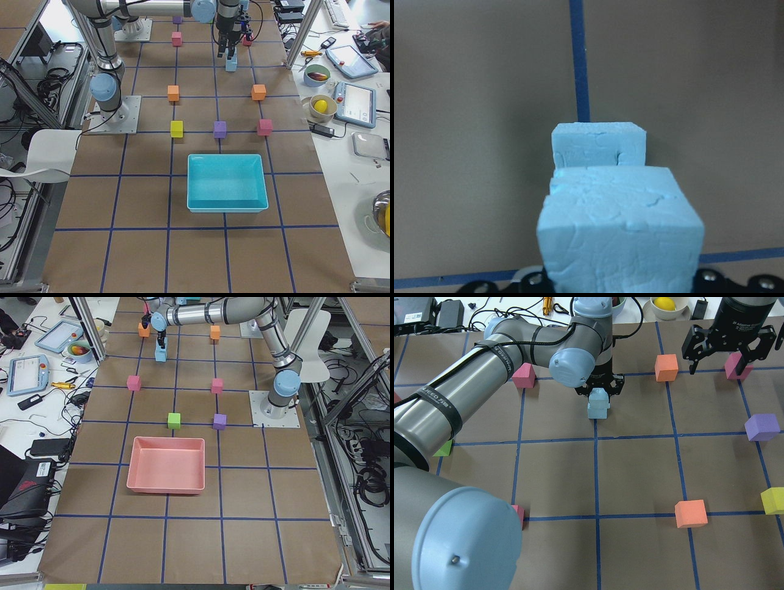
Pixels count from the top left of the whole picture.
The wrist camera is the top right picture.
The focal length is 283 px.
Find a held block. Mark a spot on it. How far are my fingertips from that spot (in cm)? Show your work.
Where the fingertips would meet: at (612, 249), depth ≈ 16.0 cm
Held block: at (620, 235), depth ≈ 10.4 cm
Ahead = object depth − fingertip depth = 10.4 − 16.0 = -5.6 cm
Right of the fingertips ≈ -0.1 cm
Down from the fingertips ≈ -2.5 cm
Total distance = √(ahead² + right² + down²) = √((-5.6)² + (-0.1)² + (-2.5)²) = 6.1 cm
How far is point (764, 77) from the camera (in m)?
0.22
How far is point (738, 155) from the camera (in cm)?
23.5
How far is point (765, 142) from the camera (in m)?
0.23
